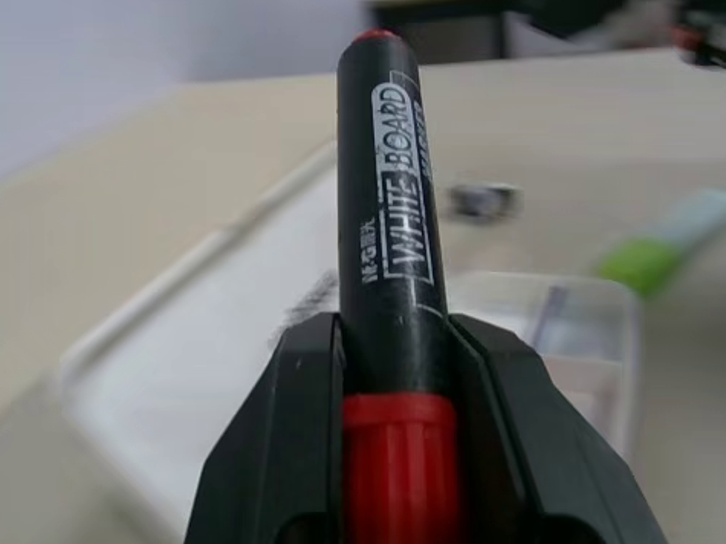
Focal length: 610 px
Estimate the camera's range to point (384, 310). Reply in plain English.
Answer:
0.089 metres or so.
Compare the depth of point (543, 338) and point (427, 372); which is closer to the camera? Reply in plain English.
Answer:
Going with point (427, 372).
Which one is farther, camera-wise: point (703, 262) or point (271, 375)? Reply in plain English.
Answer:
Farther: point (703, 262)
